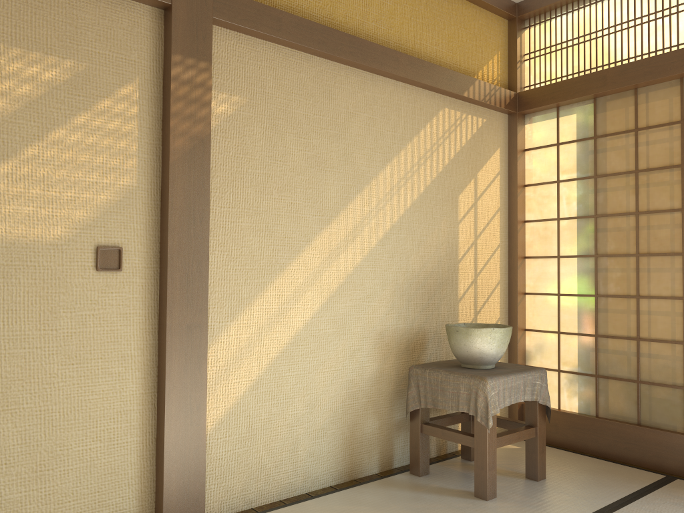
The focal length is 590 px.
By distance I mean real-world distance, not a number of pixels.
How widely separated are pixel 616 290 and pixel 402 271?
4.40ft

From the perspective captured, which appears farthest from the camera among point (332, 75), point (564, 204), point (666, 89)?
point (564, 204)

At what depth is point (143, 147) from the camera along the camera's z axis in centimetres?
248

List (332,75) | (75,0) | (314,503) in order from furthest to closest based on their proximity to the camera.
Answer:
(332,75) → (314,503) → (75,0)

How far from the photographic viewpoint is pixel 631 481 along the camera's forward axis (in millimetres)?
3146

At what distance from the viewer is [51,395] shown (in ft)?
7.35

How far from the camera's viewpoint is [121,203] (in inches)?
95.4

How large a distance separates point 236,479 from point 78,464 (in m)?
0.72

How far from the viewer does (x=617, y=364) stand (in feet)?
11.8

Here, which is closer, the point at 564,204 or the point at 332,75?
the point at 332,75

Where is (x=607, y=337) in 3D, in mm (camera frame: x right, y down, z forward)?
(1634, 500, 3646)

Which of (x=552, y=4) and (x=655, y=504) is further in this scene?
(x=552, y=4)

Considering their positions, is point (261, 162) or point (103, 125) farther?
point (261, 162)

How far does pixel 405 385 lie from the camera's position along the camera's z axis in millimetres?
3439

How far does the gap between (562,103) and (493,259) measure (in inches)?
43.7

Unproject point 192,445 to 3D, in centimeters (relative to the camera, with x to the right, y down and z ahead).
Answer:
(-63, 80, 251)

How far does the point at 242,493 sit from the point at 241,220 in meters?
1.27

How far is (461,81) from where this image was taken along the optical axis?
372 cm

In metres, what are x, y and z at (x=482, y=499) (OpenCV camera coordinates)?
(0.68, 1.18, 2.87)

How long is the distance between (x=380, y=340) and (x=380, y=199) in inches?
31.2

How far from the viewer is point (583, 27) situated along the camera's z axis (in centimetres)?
383

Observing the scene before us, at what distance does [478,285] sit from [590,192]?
3.00 feet

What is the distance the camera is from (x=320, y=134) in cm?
308
